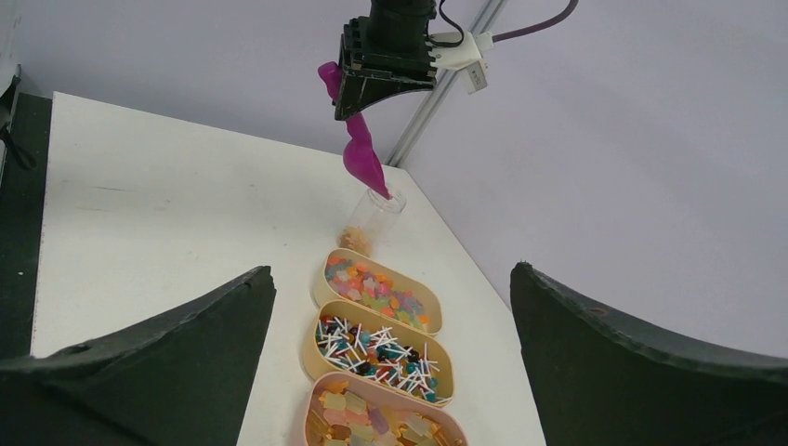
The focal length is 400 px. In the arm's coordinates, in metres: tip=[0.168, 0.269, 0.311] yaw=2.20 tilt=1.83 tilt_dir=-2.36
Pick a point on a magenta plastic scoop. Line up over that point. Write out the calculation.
Magenta plastic scoop: at (360, 157)
Spot straight below the gripper: below the picture
Gap right in the picture ≈ 0.016 m
Gap up in the picture ≈ 0.368 m
Picture right, in the arm's axes = (cos(yaw), sin(yaw)) = (cos(2.20), sin(2.20)) = (-0.589, 0.808)
Picture up, in the arm's axes = (-sin(yaw), cos(yaw)) = (-0.808, -0.589)
Move = gap right * picture right + gap up * picture up = 0.016 * (-0.589, 0.808) + 0.368 * (-0.808, -0.589) = (-0.307, -0.204) m
Goal = tip + move = (0.168, 0.269) + (-0.307, -0.204) = (-0.139, 0.065) m
Distance to move = sqrt((-0.307)^2 + (-0.204)^2) = 0.369 m
Lined up to begin with (within 0.02 m)? 0.369 >= 0.02, so no
